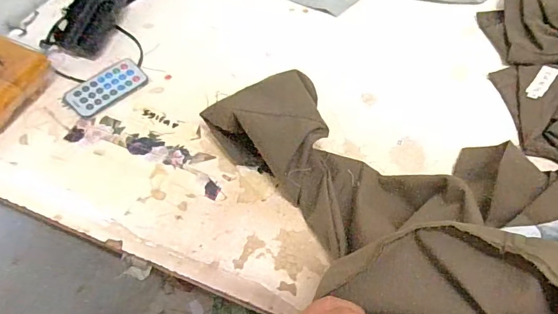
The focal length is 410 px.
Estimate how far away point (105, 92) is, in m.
0.455
